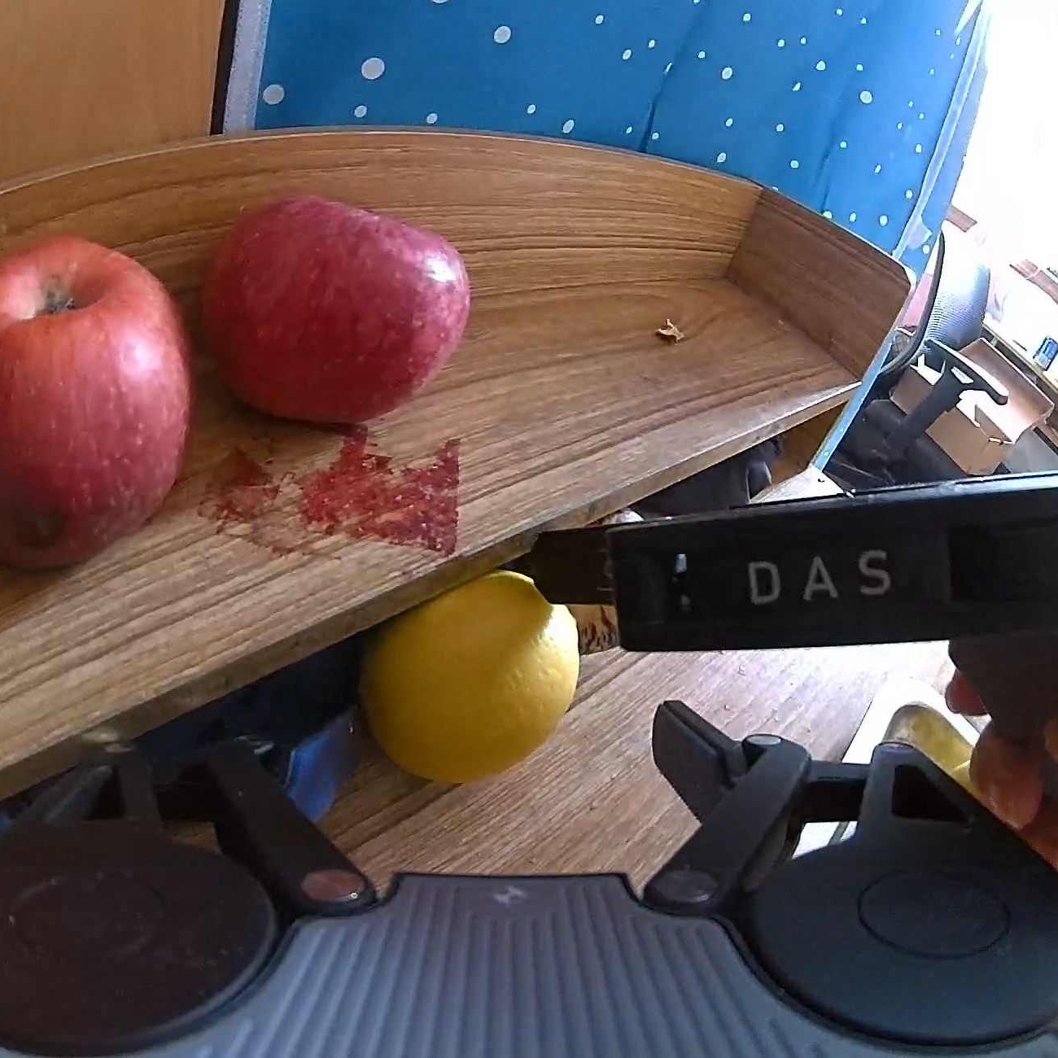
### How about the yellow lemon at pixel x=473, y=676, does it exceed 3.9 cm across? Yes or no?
Yes.

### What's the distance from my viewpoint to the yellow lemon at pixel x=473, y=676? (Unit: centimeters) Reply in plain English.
The depth of the yellow lemon at pixel x=473, y=676 is 13.6 cm.

